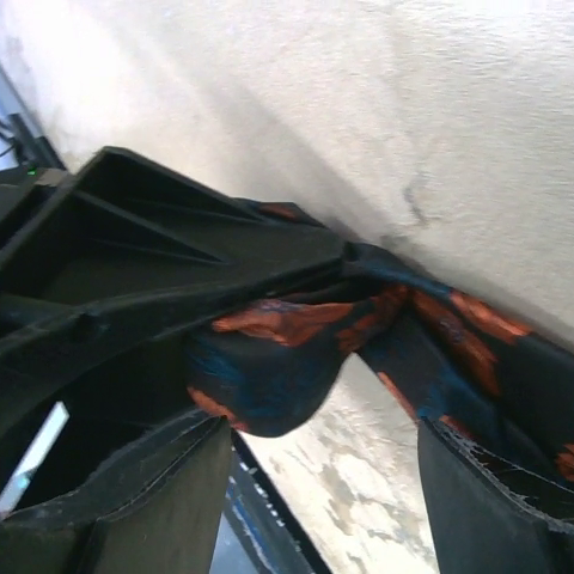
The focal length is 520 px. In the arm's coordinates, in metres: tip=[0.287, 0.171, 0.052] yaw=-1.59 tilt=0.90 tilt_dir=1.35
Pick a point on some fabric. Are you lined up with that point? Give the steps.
Fabric: pixel (472, 371)
Where the gripper would land if lowered straight down: (411, 366)
Gap right in the picture: about 0.021 m
Gap up in the picture: about 0.010 m
Picture right, in the arm's axes = (cos(yaw), sin(yaw)) = (cos(-1.59), sin(-1.59)) = (-0.019, -1.000)
Picture up, in the arm's axes = (-sin(yaw), cos(yaw)) = (1.000, -0.019)
Move = gap right * picture right + gap up * picture up = 0.021 * (-0.019, -1.000) + 0.010 * (1.000, -0.019) = (0.010, -0.021) m
New position = tip + move = (0.287, 0.171) + (0.010, -0.021) = (0.297, 0.150) m
Distance to move = sqrt(0.010^2 + (-0.021)^2) = 0.023 m
Lined up (within 0.02 m)? 0.023 >= 0.02, so no
